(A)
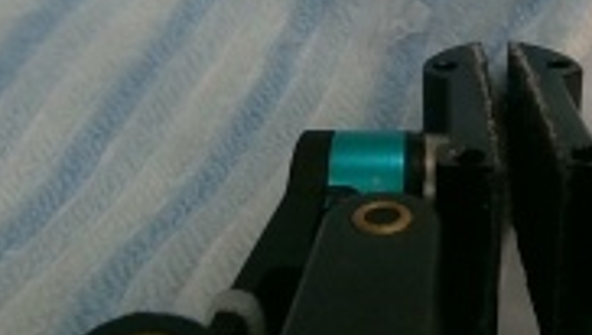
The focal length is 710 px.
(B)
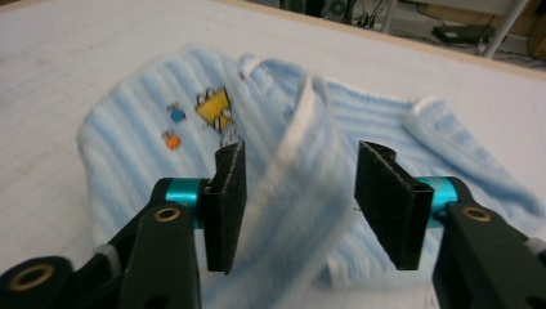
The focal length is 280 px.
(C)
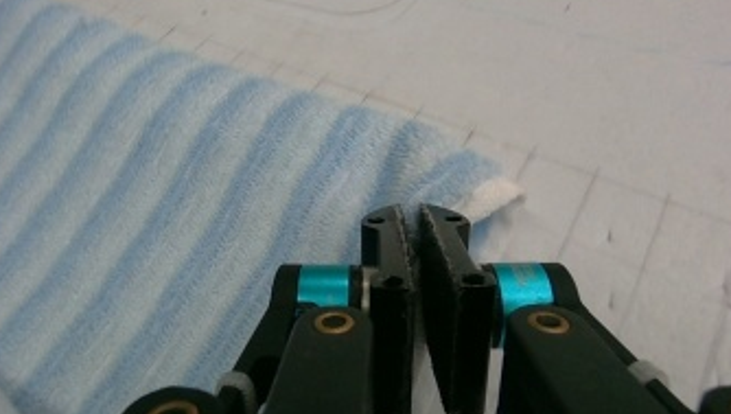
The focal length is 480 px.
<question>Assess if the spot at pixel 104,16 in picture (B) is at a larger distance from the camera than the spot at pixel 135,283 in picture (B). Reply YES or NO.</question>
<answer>YES.</answer>
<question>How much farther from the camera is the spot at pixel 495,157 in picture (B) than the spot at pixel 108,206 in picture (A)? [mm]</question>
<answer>128 mm.</answer>
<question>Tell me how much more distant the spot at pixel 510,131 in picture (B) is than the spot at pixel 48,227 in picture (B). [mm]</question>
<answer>~77 mm.</answer>
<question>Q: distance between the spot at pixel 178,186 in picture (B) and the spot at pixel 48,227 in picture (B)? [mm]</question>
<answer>~150 mm.</answer>
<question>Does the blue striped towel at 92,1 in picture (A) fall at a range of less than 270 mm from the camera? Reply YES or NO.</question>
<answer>YES.</answer>
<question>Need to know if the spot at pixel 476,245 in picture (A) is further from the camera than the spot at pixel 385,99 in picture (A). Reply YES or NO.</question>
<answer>NO.</answer>
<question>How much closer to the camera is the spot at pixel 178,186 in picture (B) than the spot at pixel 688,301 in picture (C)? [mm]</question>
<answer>37 mm.</answer>
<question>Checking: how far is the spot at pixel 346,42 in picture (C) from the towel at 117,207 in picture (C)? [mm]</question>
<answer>~101 mm.</answer>
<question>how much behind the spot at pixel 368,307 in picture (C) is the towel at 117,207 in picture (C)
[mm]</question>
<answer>~71 mm.</answer>
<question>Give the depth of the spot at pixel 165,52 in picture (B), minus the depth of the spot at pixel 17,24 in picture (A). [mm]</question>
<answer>219 mm.</answer>
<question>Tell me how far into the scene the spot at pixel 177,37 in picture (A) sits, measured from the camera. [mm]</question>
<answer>~109 mm.</answer>
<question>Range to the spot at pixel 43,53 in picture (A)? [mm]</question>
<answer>~111 mm.</answer>
